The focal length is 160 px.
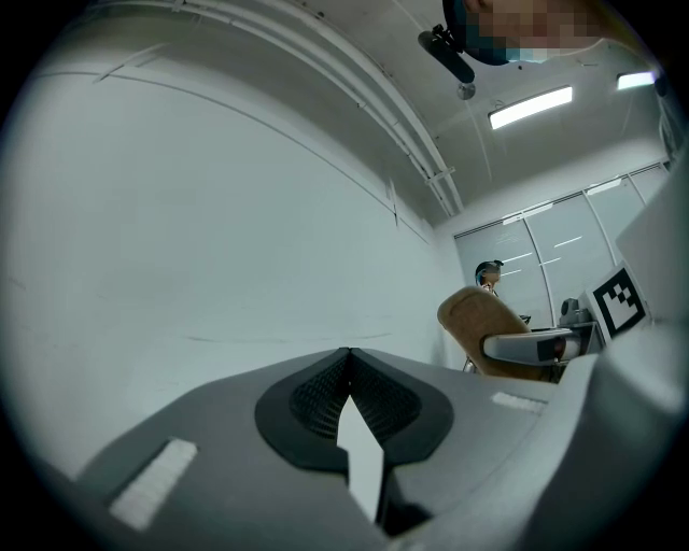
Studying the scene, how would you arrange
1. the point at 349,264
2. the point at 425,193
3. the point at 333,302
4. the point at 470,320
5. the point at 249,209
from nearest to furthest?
the point at 470,320, the point at 249,209, the point at 333,302, the point at 349,264, the point at 425,193

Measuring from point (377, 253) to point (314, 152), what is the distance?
0.769 meters

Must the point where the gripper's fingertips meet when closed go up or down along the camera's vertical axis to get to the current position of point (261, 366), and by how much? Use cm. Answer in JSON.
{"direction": "down", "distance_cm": 25.2}

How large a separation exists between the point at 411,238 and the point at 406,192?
807 mm

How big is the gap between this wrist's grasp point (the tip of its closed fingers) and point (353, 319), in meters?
0.694

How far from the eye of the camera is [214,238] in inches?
17.36

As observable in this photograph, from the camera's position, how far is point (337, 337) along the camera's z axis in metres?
0.686

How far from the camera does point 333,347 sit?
65.9 cm

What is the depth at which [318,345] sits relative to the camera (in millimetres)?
612

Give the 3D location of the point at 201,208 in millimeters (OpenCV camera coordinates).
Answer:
(-490, -218, 419)

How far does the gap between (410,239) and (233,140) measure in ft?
5.173

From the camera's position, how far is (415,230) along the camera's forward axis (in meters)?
1.724

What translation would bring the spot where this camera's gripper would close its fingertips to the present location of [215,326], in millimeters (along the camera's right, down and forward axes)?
(-396, 107, 282)

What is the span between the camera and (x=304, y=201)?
73.9 centimetres

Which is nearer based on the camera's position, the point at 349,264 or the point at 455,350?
the point at 349,264

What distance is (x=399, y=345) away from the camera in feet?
3.270

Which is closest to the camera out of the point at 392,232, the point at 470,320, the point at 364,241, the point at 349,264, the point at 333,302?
the point at 470,320

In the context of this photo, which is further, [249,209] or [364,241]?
[364,241]

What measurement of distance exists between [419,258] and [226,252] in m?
1.628

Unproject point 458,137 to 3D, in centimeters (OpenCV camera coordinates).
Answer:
(160.1, -195.8, 165.1)

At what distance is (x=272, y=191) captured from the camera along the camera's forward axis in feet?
2.064

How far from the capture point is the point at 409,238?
155.5cm

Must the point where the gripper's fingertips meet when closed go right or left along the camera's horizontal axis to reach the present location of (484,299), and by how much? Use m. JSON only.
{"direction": "right", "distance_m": 0.157}

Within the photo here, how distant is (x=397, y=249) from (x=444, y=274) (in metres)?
1.277

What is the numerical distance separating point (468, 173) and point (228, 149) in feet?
9.914

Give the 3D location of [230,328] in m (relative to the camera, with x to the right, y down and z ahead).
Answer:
(-0.354, 0.172, 0.421)

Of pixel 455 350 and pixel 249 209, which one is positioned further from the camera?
pixel 455 350
